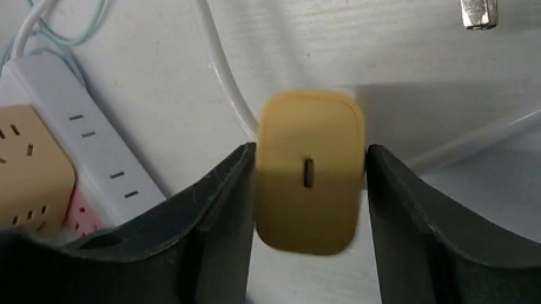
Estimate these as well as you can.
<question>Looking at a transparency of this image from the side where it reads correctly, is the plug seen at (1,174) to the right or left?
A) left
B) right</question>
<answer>A</answer>
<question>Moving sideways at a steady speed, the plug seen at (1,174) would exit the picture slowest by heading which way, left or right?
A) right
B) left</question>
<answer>A</answer>
